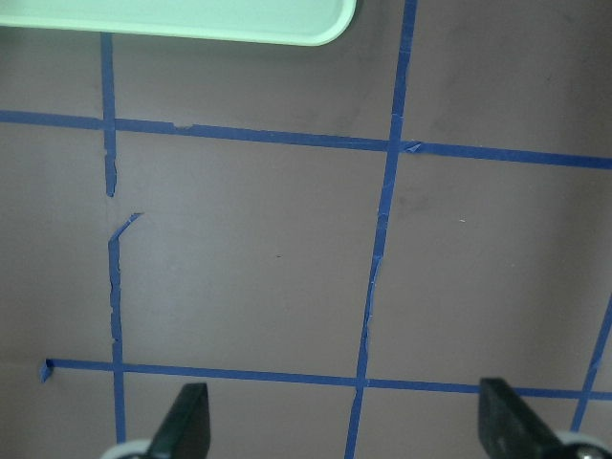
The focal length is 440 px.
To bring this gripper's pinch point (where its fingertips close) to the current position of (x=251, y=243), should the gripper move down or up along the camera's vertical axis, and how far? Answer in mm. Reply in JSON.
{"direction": "up", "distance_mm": 47}

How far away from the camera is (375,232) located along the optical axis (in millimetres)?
406

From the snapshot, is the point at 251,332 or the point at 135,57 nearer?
the point at 135,57

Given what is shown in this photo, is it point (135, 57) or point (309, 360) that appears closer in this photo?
point (135, 57)

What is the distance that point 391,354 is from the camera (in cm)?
44.3

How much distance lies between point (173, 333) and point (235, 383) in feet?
0.269

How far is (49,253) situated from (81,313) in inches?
2.52

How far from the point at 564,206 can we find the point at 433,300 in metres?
0.146

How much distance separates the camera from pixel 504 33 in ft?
1.177

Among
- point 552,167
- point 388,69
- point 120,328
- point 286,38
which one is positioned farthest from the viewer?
point 120,328

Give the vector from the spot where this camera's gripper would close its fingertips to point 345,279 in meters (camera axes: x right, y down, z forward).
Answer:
(0.024, -0.012, 0.259)

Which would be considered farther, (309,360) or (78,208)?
(309,360)

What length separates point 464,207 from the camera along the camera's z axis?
0.401m

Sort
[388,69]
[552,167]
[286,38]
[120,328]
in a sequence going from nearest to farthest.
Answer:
[286,38]
[388,69]
[552,167]
[120,328]

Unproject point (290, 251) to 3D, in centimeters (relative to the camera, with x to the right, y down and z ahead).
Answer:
(-1.6, 1.8, 41.0)

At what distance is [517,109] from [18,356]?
52.1 centimetres

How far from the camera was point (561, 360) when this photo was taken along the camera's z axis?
0.448 m

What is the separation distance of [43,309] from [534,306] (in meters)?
0.472

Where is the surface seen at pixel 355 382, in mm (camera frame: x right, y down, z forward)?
(49, 155, 452)

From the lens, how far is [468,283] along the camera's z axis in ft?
1.385

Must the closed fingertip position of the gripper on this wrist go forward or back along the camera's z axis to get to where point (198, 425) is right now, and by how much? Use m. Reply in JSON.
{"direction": "back", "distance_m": 0.029}

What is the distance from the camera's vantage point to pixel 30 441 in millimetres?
467

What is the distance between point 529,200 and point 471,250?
0.067m

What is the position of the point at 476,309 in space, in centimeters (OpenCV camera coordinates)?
(16.4, 7.6, 43.0)

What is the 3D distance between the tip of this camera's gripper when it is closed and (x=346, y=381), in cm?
30.7

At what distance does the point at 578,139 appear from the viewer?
384mm

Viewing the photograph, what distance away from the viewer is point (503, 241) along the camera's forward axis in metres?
0.410
